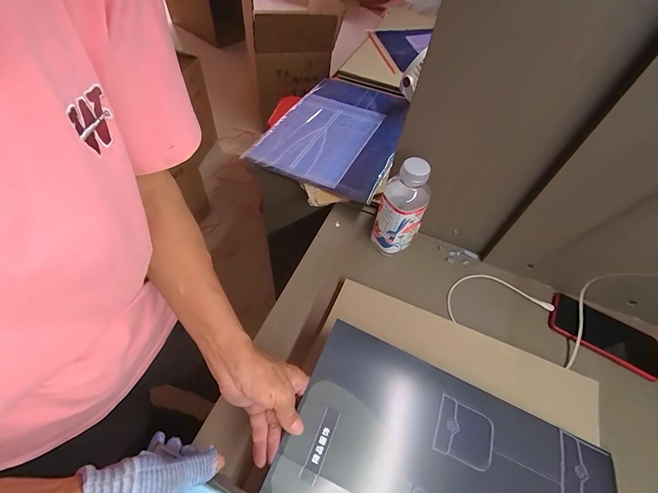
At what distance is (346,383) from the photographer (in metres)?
0.383

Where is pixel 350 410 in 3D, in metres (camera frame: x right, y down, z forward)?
(0.025, 0.194, 0.371)

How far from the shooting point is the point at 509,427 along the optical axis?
0.387 metres

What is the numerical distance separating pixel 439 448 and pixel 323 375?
0.511ft

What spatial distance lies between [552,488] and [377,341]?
25.2 cm

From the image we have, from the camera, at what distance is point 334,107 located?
78.3 centimetres

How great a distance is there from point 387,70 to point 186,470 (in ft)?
3.386

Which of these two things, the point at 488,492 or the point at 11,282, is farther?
the point at 488,492

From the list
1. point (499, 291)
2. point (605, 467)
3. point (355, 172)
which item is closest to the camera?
point (605, 467)

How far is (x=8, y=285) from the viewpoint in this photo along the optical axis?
0.166 meters

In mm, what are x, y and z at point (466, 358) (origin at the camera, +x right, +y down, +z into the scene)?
(202, 163, 459)

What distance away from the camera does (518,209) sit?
480mm

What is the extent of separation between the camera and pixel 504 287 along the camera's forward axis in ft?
1.782

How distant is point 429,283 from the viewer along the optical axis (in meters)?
0.545

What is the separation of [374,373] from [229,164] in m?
1.653

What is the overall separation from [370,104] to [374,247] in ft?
1.343

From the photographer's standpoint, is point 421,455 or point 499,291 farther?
point 499,291

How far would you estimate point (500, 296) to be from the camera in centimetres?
54.2

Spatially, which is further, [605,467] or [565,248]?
[565,248]

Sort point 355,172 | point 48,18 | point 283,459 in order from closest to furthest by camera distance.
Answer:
1. point 48,18
2. point 283,459
3. point 355,172

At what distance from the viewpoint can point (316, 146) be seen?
0.697 m

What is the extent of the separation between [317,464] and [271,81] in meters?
1.874

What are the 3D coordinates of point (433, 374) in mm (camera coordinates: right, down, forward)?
(136, 167, 408)
